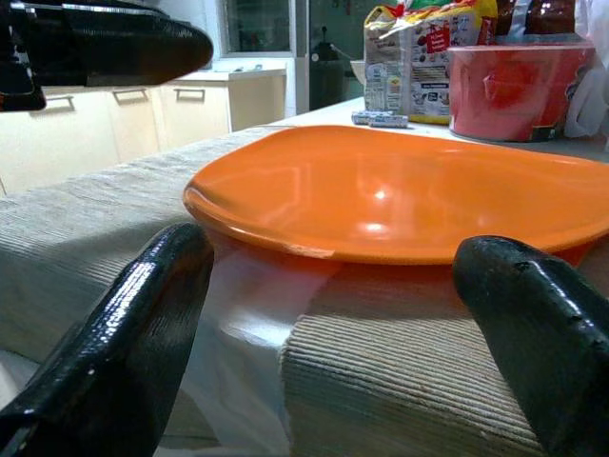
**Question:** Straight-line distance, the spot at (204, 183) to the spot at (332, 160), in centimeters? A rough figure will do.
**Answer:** Approximately 11cm.

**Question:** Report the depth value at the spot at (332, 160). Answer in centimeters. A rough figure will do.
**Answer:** Approximately 28cm.

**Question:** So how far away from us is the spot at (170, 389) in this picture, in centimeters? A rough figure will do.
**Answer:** Approximately 7cm.

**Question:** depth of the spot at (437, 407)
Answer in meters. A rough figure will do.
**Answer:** Approximately 0.09m.

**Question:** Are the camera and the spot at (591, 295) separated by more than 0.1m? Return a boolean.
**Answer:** False

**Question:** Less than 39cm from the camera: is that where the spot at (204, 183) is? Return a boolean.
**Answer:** True

